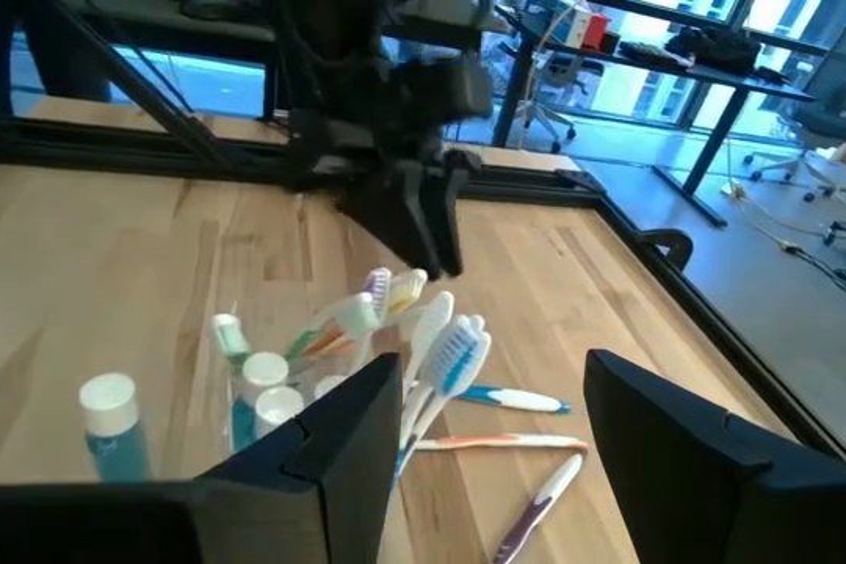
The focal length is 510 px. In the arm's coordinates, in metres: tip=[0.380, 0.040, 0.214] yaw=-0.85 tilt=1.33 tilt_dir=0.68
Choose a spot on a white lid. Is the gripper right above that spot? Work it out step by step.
White lid: at (107, 394)
Where the gripper would land: below the picture
Error right in the picture ≈ -0.151 m
Error up in the picture ≈ 0.082 m
Picture right, in the arm's axes = (cos(yaw), sin(yaw)) = (cos(-0.85), sin(-0.85)) = (0.660, -0.751)
Picture up, in the arm's axes = (-sin(yaw), cos(yaw)) = (0.751, 0.660)
Move = error right · picture right + error up · picture up = -0.151 · (0.660, -0.751) + 0.082 · (0.751, 0.660) = (-0.038, 0.168) m
Goal = tip + move = (0.380, 0.040) + (-0.038, 0.168) = (0.342, 0.208) m
Distance to move = √((-0.038)² + 0.168²) = 0.172 m
Lined up (within 0.02 m)? 0.172 ≥ 0.02, so no
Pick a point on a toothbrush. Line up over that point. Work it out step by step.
Toothbrush: at (563, 477)
Where the gripper would land: below the picture
Error right in the picture ≈ 0.105 m
Error up in the picture ≈ 0.136 m
Picture right, in the arm's axes = (cos(yaw), sin(yaw)) = (cos(-0.85), sin(-0.85)) = (0.660, -0.751)
Picture up, in the arm's axes = (-sin(yaw), cos(yaw)) = (0.751, 0.660)
Move = error right · picture right + error up · picture up = 0.105 · (0.660, -0.751) + 0.136 · (0.751, 0.660) = (0.171, 0.011) m
Goal = tip + move = (0.380, 0.040) + (0.171, 0.011) = (0.551, 0.051) m
Distance to move = √(0.171² + 0.011²) = 0.171 m
Lined up before the move (within 0.02 m)? 0.171 ≥ 0.02, so no
